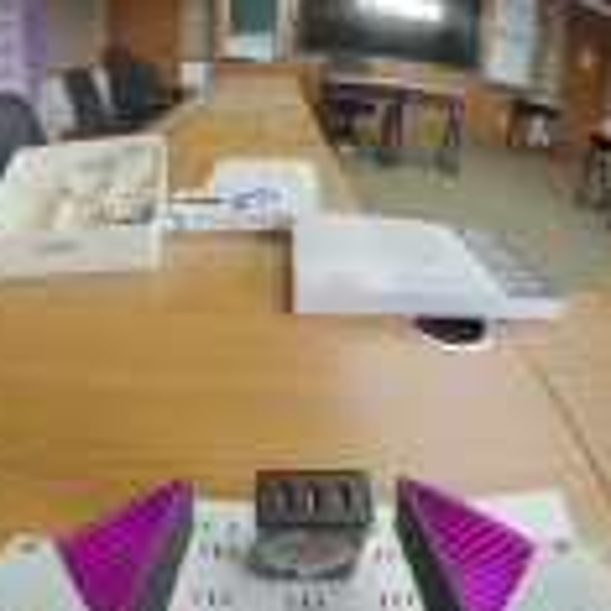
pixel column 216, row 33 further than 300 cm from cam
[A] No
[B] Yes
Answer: [B] Yes
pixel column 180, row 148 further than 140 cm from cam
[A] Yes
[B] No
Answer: [B] No
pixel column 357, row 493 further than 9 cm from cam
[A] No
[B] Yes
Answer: [B] Yes
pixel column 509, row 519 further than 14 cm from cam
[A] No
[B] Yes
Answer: [B] Yes
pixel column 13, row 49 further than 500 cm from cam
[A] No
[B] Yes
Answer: [A] No
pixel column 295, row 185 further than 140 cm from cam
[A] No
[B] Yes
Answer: [A] No
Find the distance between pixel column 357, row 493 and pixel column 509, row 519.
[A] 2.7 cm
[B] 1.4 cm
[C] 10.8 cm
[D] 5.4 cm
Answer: [C] 10.8 cm
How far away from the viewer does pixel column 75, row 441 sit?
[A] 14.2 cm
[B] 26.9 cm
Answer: [B] 26.9 cm
